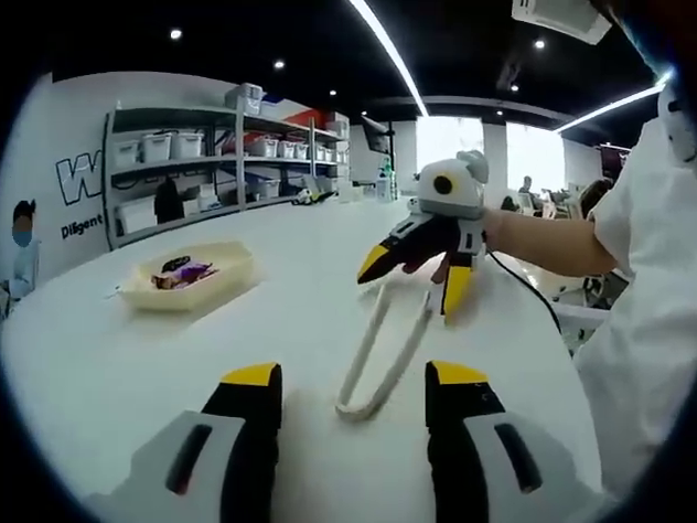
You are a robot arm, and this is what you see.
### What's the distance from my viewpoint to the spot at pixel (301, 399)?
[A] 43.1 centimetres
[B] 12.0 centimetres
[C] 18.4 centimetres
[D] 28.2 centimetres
[B]

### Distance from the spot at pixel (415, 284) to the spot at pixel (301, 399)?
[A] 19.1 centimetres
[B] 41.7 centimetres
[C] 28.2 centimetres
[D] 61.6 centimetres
[A]

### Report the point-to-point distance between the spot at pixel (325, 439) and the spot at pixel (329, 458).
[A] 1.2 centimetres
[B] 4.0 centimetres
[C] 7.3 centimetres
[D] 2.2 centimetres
[A]

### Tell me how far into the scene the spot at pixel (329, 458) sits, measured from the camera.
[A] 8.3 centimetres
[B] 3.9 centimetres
[A]

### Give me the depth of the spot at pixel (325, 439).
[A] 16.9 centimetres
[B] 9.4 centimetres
[B]

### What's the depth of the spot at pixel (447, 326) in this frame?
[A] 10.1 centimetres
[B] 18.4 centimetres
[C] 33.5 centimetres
[B]

